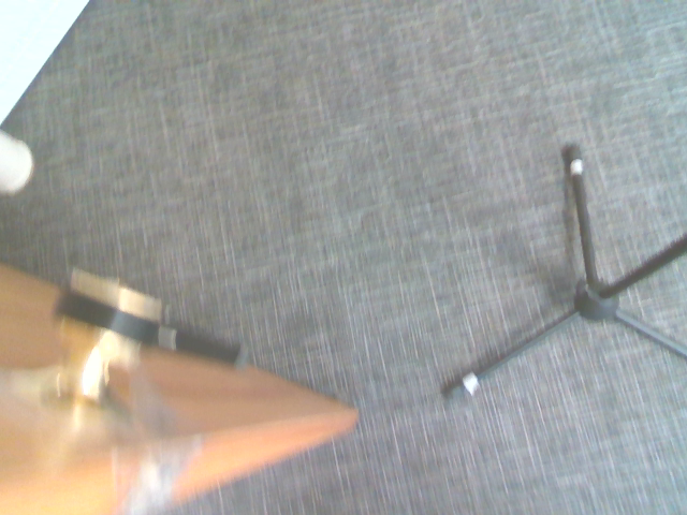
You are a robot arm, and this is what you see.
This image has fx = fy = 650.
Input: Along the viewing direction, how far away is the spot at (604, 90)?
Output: Along the camera's viewing axis, the spot at (604, 90) is 1.34m out.
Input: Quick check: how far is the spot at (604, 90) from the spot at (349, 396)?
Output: distance from the spot at (604, 90) to the spot at (349, 396) is roughly 0.81m
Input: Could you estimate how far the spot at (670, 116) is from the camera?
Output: The image puts the spot at (670, 116) at a depth of 1.32m.
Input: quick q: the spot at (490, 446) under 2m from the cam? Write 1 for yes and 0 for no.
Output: 1
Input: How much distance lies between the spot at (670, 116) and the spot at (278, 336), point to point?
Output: The direct distance between the spot at (670, 116) and the spot at (278, 336) works out to 0.90m.
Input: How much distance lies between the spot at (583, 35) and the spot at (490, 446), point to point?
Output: distance from the spot at (583, 35) to the spot at (490, 446) is roughly 0.86m
